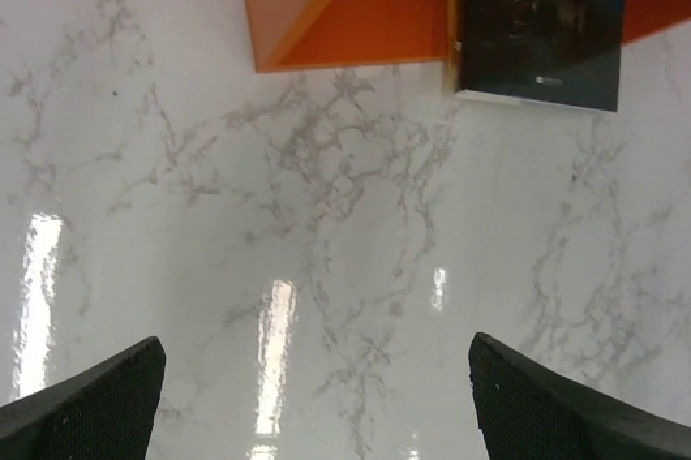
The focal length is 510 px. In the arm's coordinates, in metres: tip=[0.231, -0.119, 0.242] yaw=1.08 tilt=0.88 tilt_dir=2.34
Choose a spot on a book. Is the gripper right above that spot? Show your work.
Book: at (536, 34)
Going straight down, the gripper lands at: (205, 295)
Offset right in the image ≈ 0.243 m
Offset up in the image ≈ 0.196 m
Image right, in the arm's axes = (cos(yaw), sin(yaw)) = (cos(1.08), sin(1.08)) = (0.471, 0.882)
Image up, in the arm's axes = (-sin(yaw), cos(yaw)) = (-0.882, 0.471)
Move = offset right * image right + offset up * image up = 0.243 * (0.471, 0.882) + 0.196 * (-0.882, 0.471) = (-0.058, 0.307) m
New position = tip + move = (0.231, -0.119) + (-0.058, 0.307) = (0.173, 0.188) m
Length of the move = sqrt((-0.058)^2 + 0.307^2) = 0.312 m
Lined up (within 0.02 m)? 0.312 >= 0.02, so no
